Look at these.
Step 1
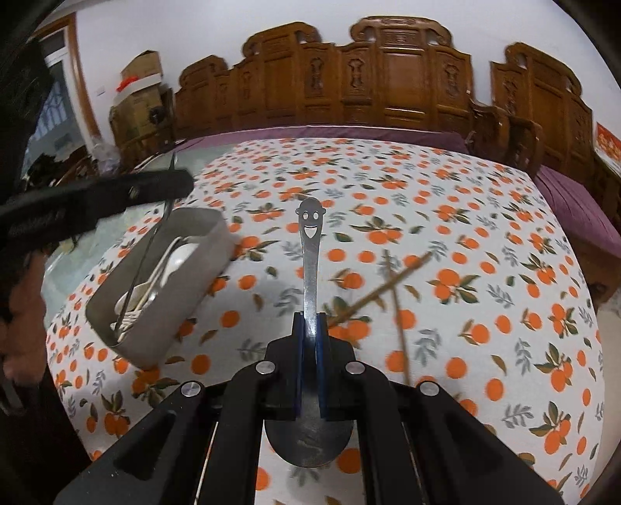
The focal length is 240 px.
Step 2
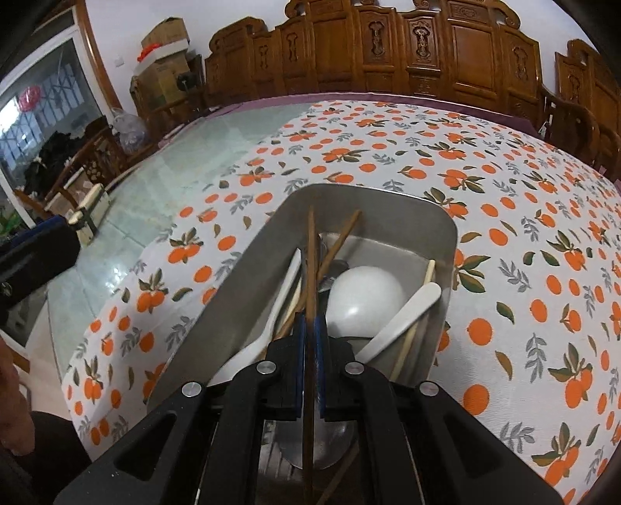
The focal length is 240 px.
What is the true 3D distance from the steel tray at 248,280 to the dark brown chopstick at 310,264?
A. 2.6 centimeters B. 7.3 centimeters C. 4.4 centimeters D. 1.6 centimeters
C.
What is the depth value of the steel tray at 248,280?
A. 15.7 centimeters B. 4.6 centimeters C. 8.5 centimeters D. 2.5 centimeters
A.
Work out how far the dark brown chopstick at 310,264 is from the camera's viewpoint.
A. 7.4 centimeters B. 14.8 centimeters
B.
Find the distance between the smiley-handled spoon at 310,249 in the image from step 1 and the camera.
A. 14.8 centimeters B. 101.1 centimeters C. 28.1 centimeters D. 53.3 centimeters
A.
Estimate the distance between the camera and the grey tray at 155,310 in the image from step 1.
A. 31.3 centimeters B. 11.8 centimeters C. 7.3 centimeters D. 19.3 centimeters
D.
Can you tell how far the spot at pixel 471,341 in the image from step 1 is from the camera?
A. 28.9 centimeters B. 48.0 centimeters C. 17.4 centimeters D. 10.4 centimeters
C.
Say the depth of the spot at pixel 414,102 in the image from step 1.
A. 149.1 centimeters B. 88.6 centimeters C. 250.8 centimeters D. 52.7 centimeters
B.
